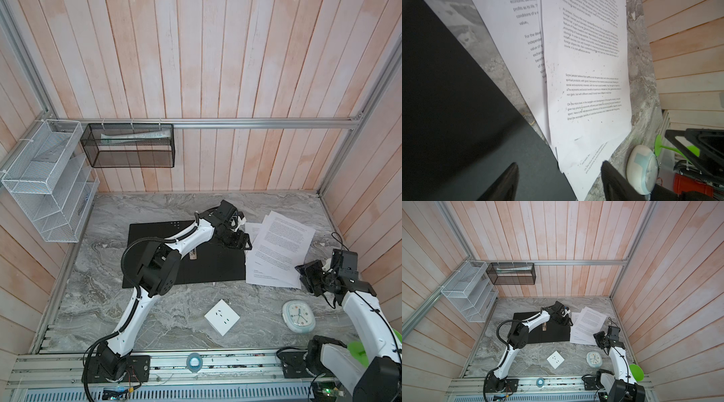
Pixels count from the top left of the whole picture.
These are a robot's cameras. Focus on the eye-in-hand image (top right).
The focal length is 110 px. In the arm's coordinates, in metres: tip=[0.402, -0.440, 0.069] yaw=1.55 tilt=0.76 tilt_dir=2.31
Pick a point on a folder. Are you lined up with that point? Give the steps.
Folder: pixel (454, 104)
Where the gripper would land, going straight down: (534, 150)
Error right in the picture ≈ -0.072 m
Error up in the picture ≈ 0.050 m
Picture right, in the arm's axes = (cos(yaw), sin(yaw)) = (cos(1.55), sin(1.55)) = (0.021, 1.000)
Picture up, in the arm's axes = (-sin(yaw), cos(yaw)) = (-1.000, 0.021)
Move = error right × picture right + error up × picture up = -0.072 × (0.021, 1.000) + 0.050 × (-1.000, 0.021) = (-0.052, -0.071) m
New position = tip + move = (0.402, -0.440) + (-0.052, -0.071) = (0.350, -0.511) m
Distance to move = √((-0.052)² + (-0.071)²) = 0.088 m
Lined up (within 0.02 m)? 0.088 ≥ 0.02, so no
